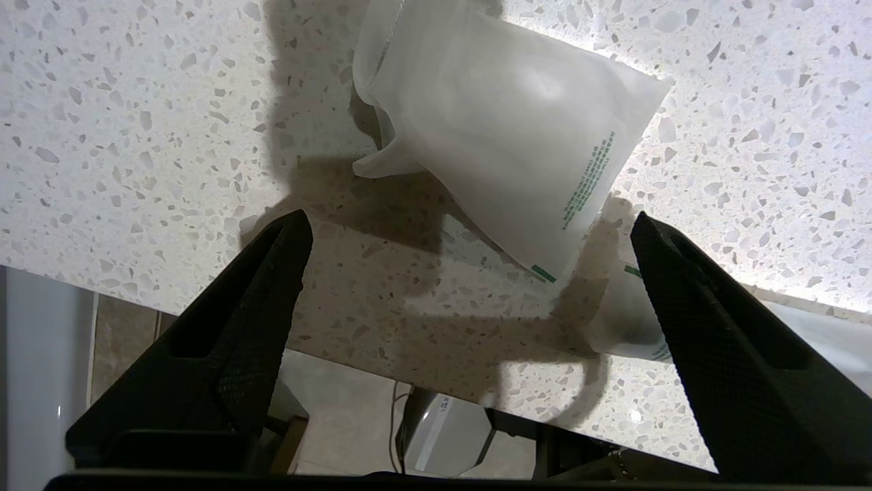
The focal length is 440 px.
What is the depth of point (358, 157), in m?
0.140
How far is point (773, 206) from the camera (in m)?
0.142
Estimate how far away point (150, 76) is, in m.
0.133
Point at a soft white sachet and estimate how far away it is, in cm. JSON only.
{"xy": [504, 142], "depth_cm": 11.4}
